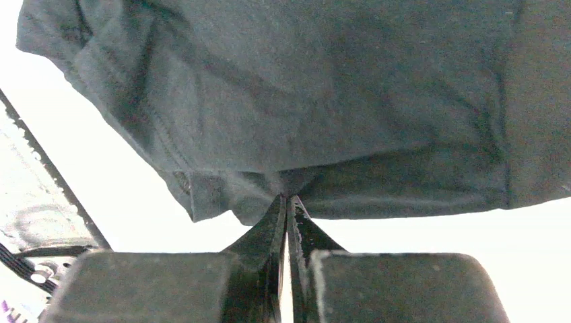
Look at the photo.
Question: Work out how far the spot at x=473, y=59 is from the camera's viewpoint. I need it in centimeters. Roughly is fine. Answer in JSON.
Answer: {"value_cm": 13}

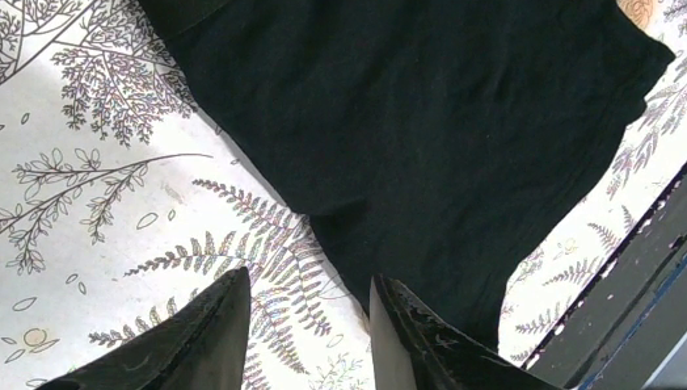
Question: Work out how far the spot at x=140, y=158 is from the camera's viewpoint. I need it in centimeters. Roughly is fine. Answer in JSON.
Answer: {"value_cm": 20}

